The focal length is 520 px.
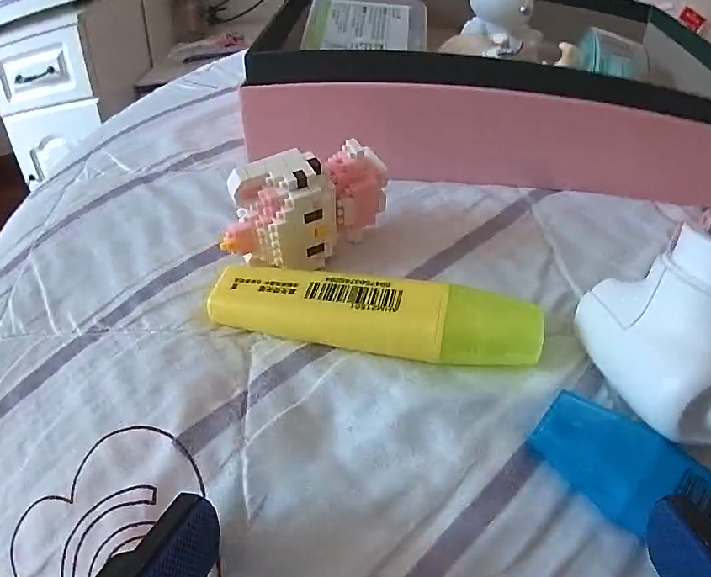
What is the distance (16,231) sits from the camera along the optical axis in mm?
204

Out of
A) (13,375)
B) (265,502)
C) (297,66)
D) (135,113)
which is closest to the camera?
(265,502)

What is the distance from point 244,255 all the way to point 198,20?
1.303 m

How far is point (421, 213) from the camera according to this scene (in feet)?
0.660

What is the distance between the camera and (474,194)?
21.1 cm

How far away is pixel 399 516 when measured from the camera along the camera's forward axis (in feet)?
0.376

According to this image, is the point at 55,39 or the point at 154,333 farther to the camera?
the point at 55,39

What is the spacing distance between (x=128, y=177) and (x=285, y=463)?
0.166 metres

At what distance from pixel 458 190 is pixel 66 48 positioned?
0.988m

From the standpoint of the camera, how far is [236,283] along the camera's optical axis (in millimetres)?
160

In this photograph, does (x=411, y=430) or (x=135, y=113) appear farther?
(x=135, y=113)

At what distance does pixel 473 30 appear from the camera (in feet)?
1.011

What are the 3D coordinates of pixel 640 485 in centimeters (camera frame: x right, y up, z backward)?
(6.8, -4.7, -10.5)

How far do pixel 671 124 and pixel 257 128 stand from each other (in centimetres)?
17.6

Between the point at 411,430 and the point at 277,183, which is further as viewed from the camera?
the point at 277,183

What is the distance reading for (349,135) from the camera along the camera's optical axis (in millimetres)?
207

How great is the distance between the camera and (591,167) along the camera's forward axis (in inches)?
8.20

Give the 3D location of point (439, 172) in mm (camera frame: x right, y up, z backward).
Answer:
(35, 50, -216)

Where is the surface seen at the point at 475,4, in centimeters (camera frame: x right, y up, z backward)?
(7.1, 18.7, -29.5)

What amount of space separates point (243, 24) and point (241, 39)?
185 mm

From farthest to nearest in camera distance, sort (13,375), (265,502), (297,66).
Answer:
(297,66)
(13,375)
(265,502)

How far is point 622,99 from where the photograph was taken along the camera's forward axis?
18.5 centimetres

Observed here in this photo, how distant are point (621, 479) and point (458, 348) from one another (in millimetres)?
57
